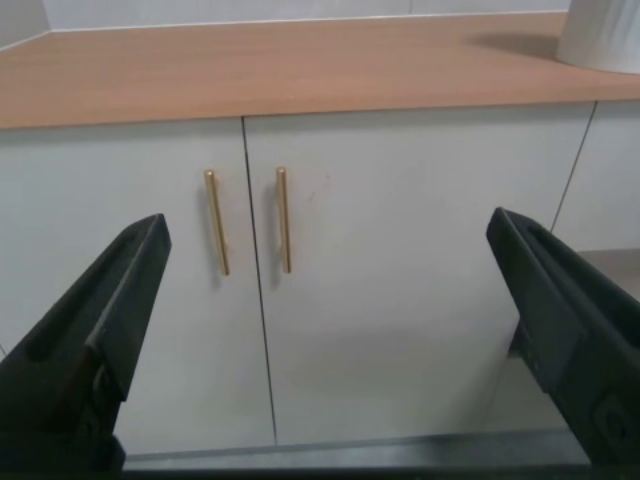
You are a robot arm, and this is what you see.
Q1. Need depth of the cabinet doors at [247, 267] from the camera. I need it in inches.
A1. ~22.6 inches

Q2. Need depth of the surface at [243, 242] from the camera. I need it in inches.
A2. ~21.7 inches

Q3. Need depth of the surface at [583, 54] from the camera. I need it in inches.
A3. ~21.2 inches

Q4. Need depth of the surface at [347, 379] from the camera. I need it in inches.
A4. ~28.8 inches

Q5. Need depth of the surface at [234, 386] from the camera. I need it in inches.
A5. ~28.0 inches

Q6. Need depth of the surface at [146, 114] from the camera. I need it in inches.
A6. ~17.3 inches

